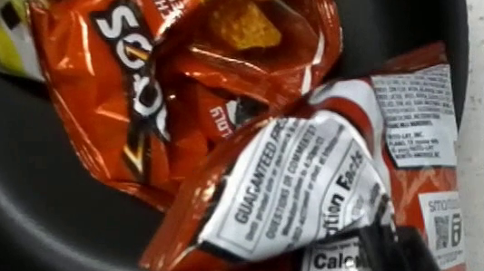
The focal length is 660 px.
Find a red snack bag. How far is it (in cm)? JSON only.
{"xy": [214, 17], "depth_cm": 28.6}
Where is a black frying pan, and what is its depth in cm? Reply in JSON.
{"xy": [21, 235], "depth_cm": 35.0}
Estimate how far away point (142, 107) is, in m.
0.274
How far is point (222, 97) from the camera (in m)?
0.295
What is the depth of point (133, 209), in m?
0.351
